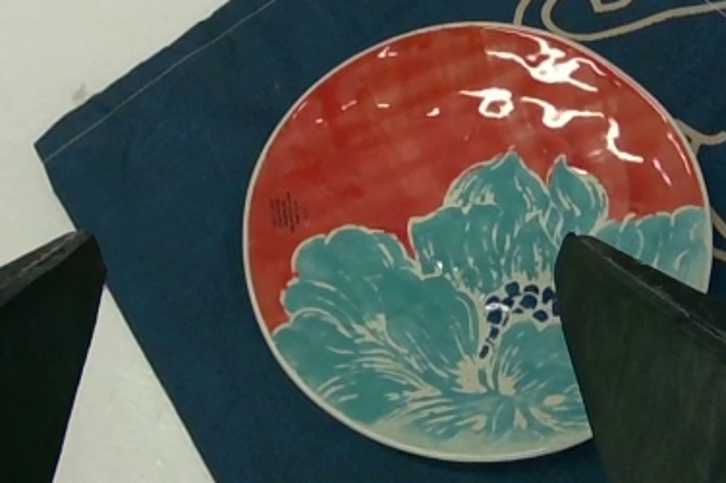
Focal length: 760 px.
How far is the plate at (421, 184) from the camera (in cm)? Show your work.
Physical span ≈ 21.5 cm
Edge pixels: (330, 413), (605, 60)
Apparent span = √((605 − 330)² + (413 − 60)²) = 447 px
Distance from the camera = focal length × physical span ÷ apparent span = 760 × 21.5 ÷ 447 = 36.6 cm
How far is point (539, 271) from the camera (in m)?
0.354
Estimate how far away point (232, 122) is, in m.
0.435
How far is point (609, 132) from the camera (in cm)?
36.9
